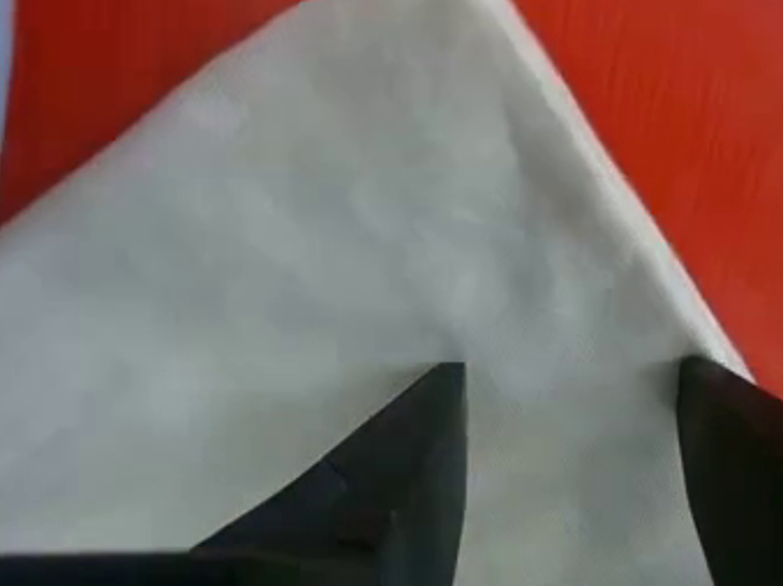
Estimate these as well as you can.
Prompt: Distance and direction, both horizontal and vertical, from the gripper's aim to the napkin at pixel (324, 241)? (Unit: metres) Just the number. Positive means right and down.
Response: -0.035, -0.023

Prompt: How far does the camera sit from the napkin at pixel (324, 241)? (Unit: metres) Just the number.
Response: 0.102

